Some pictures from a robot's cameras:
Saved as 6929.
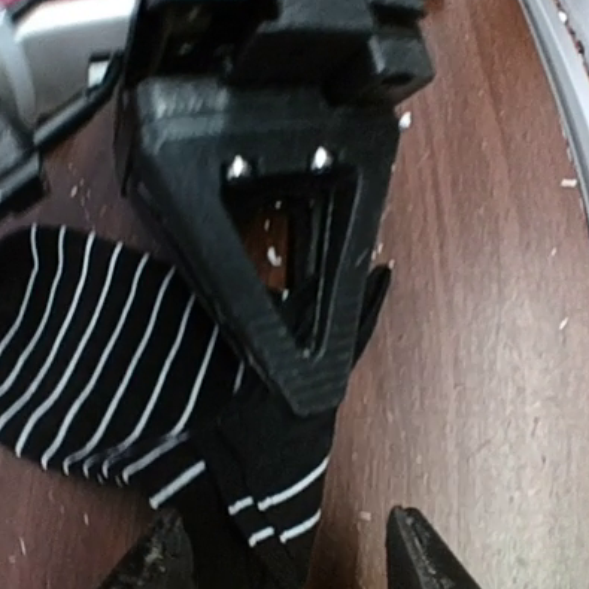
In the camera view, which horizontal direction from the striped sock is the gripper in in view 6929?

Right.

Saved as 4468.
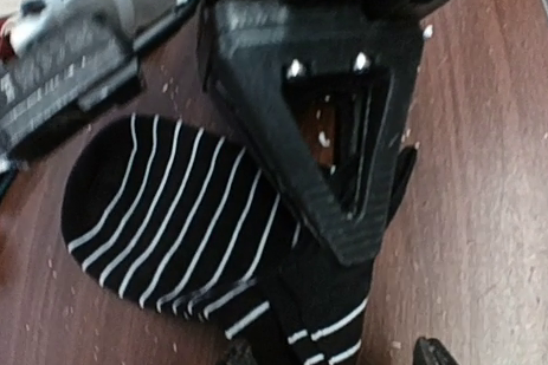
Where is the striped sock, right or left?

Left.

